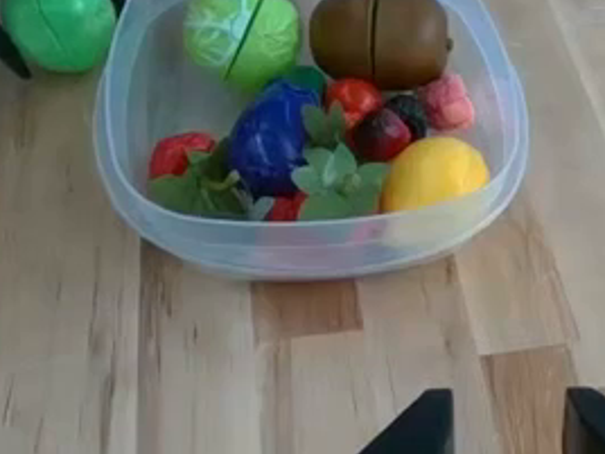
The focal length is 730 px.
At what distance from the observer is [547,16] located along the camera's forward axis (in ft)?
1.357

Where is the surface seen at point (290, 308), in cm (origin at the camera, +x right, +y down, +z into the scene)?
(-0.4, 3.4, 30.6)

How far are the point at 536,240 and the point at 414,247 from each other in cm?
7.6

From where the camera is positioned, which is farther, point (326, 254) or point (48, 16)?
point (48, 16)

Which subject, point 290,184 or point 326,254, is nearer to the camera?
point 326,254

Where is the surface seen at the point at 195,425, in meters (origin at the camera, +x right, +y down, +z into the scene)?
(-0.039, 0.074, 0.278)

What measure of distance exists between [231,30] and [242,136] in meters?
0.057

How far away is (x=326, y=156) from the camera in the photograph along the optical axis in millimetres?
296

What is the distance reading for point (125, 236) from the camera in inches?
13.13

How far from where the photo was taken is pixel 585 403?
0.091m

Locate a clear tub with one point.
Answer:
[305, 111]

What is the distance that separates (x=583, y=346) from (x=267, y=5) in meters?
0.204

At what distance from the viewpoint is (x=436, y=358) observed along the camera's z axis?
0.287 meters

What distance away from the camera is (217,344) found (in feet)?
0.978

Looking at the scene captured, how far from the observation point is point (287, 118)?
312mm

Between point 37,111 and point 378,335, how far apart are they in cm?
19.9

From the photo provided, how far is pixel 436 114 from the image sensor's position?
1.080 feet

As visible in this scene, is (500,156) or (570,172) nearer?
(500,156)
